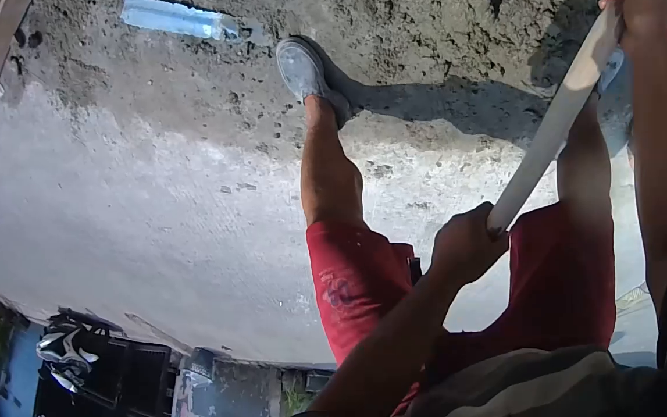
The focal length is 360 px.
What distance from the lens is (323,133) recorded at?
0.809 m

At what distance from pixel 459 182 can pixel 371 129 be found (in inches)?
14.43

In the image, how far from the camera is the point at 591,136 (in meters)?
0.686

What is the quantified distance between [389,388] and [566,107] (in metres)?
0.411

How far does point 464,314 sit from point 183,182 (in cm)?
140.9

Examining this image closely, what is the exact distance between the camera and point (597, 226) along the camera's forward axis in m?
0.535

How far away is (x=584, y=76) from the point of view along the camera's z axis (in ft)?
1.031

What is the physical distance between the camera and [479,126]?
0.964 meters

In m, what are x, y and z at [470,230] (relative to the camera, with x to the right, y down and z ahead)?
(0.175, 0.031, 0.441)

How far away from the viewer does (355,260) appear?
0.554 m

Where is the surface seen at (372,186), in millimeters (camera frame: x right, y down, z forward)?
(132, -74, 1209)

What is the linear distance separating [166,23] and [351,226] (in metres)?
0.738

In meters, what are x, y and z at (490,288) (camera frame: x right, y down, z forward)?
(0.770, 0.428, 1.666)

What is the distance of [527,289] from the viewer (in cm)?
53.6

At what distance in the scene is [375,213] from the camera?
4.326ft

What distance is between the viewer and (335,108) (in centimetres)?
89.2

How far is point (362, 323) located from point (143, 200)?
132.6 cm

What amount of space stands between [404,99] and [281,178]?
0.507m
